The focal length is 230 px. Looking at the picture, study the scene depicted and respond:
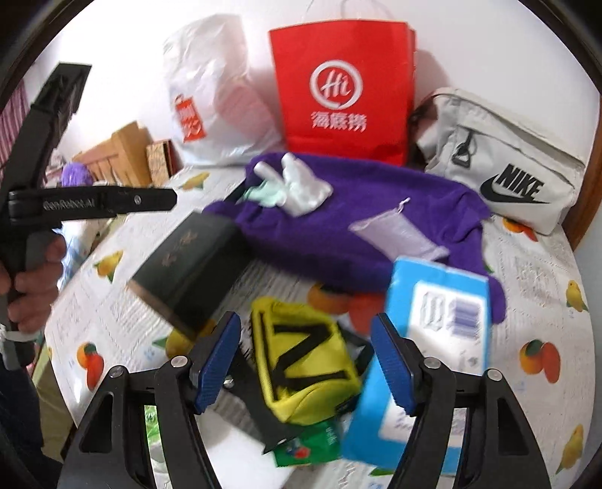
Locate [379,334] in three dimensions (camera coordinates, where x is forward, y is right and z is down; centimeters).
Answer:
(9.9, 3.4, 3.6)

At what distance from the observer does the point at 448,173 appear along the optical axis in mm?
301

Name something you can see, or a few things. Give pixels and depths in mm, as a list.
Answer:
- purple cloth (342, 216): 301 mm

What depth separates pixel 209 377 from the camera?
0.227 ft

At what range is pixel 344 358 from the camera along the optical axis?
0.174 metres

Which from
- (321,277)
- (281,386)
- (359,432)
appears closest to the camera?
(359,432)

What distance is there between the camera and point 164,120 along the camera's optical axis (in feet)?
2.021

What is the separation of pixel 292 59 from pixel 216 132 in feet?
0.629

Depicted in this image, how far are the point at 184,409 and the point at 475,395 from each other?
0.322ft

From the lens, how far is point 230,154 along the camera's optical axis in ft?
1.338

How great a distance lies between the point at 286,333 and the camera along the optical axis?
177 mm

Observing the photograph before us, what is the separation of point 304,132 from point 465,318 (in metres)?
0.389

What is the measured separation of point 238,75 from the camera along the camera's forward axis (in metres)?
0.315

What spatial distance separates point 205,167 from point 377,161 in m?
0.370

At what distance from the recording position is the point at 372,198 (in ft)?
1.058

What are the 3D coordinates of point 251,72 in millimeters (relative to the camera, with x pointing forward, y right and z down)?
(410, -130, -435)

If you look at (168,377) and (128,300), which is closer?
(168,377)

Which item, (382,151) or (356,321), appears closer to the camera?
(356,321)
